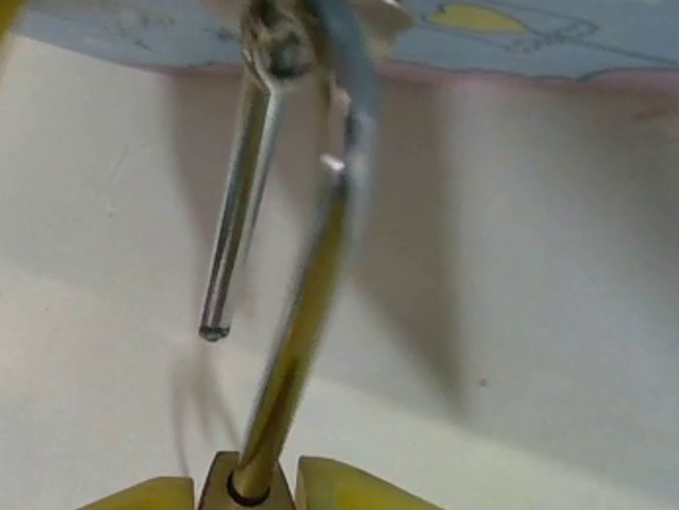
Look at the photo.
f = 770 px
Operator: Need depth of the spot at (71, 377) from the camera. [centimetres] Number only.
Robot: 15.4
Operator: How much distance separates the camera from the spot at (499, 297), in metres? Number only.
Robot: 0.102
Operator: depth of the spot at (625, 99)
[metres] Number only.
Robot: 0.094
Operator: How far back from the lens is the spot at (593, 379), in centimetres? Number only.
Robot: 9.5
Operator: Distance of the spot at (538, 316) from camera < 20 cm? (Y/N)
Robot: Y.
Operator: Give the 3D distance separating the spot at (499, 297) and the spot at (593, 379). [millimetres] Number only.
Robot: 15
